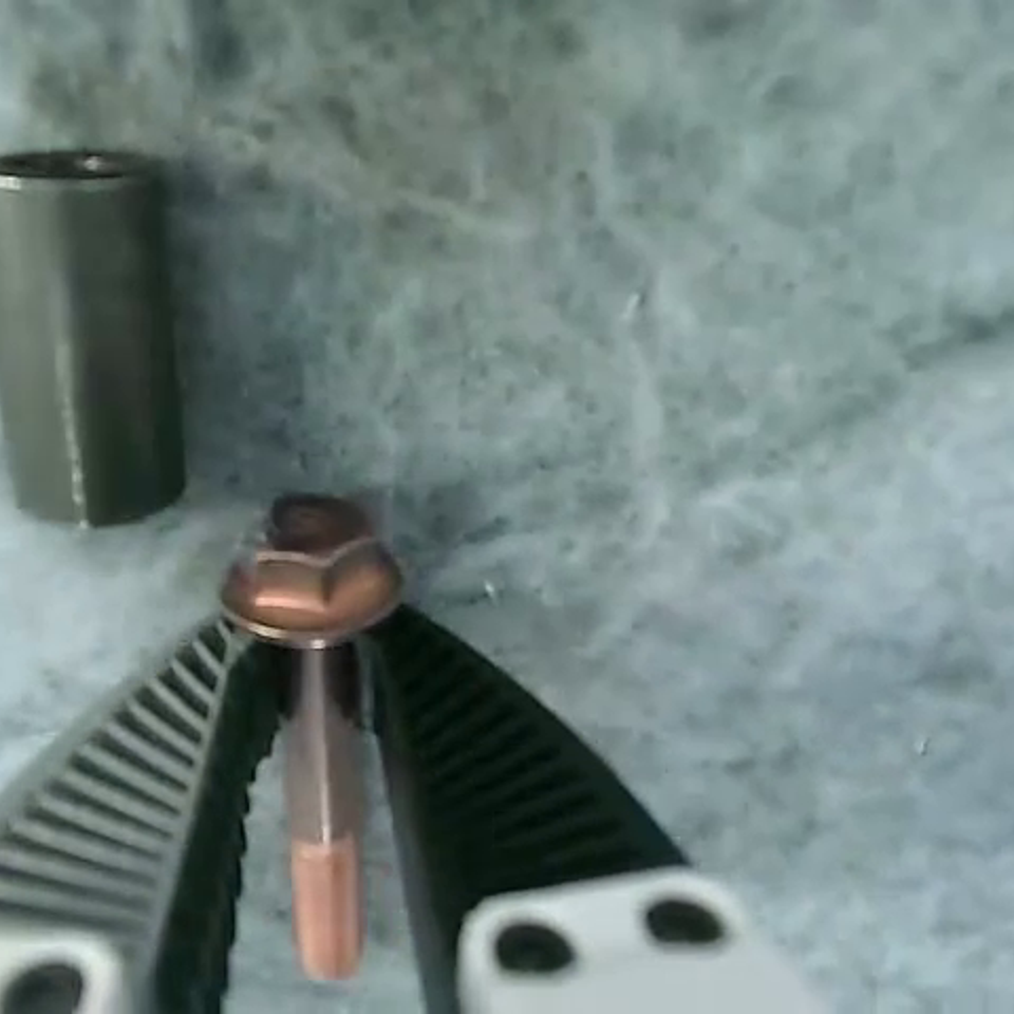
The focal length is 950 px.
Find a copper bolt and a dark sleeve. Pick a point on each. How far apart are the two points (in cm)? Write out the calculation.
Copper bolt: pixel (313, 740), depth ≈ 11.6 cm
Dark sleeve: pixel (79, 336), depth ≈ 8.5 cm
Gap in the image plane ≈ 4.7 cm
Depth gap = 11.6 − 8.5 = 3.1 cm
Distance = √(gap in the image plane² + depth gap²) = √(4.7² + 3.1²) = 5.6 cm
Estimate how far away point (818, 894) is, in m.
0.136
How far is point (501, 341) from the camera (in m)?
0.099
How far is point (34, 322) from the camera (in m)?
0.084
